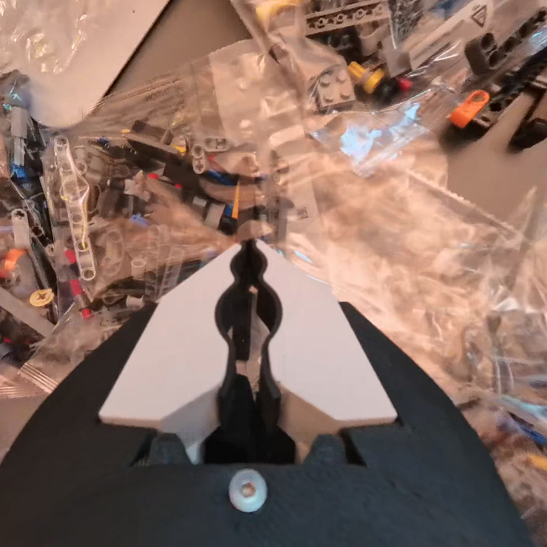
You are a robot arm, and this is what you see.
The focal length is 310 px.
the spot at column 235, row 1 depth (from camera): 142 mm
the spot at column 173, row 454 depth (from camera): 55 mm
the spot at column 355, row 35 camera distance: 144 mm
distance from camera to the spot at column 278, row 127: 162 mm
